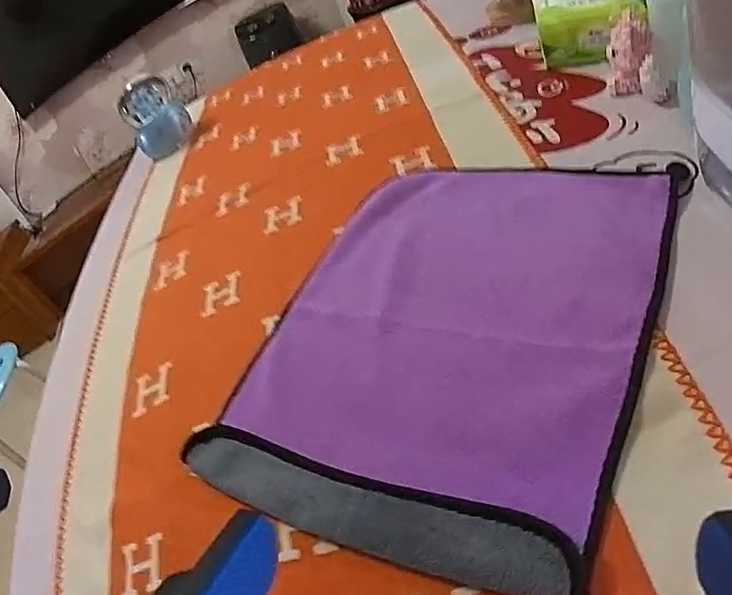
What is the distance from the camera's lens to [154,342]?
0.550 meters

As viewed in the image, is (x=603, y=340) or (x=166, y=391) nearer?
(x=603, y=340)

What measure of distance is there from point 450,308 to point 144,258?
46.1 cm

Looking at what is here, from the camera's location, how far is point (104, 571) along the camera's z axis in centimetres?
38.0

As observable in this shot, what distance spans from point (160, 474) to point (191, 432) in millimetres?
44

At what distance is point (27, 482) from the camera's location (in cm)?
50.5

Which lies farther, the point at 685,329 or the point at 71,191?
the point at 71,191

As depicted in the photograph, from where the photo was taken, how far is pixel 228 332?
0.503 metres

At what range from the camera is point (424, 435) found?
1.114 ft

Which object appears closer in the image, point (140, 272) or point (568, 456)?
point (568, 456)

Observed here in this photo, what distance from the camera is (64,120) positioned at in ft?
7.356

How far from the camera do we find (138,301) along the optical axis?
62.0 cm

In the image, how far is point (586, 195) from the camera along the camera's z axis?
1.391 ft

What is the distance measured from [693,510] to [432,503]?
146 millimetres

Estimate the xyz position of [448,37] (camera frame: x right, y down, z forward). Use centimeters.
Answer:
(10.9, -40.8, 79.1)

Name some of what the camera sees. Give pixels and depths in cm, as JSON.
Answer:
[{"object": "green tissue box", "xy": [584, 18], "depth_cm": 55.3}, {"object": "blue jar", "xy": [155, 118], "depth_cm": 88.2}]

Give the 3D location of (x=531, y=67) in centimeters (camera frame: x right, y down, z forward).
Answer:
(19.2, -29.3, 62.9)

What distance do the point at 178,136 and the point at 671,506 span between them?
0.920 meters
